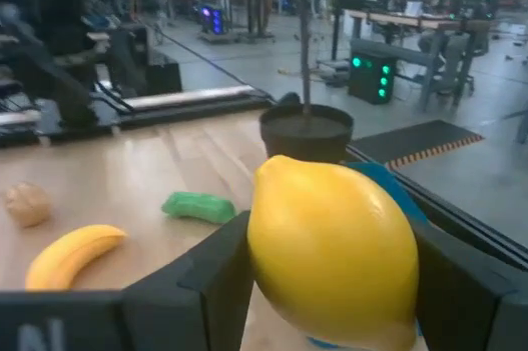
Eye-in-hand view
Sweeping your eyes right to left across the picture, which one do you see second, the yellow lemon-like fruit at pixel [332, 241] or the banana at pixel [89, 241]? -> The banana
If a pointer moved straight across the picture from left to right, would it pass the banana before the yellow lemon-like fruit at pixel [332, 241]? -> Yes
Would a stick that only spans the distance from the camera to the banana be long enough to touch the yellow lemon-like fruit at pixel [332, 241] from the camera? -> Yes
